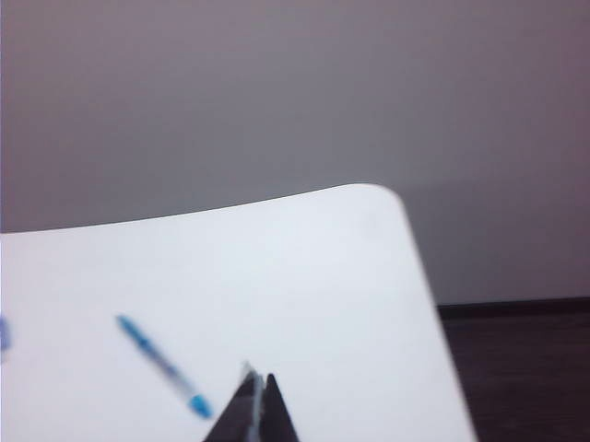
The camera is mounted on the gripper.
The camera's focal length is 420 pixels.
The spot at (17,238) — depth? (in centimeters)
50.0 cm.

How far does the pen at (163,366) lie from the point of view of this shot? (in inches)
13.1 in.

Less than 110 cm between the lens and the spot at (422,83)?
Yes.

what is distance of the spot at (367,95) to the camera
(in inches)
28.9 in.

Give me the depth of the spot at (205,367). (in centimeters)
32.6 cm.

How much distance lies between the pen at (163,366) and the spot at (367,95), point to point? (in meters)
0.569 m.

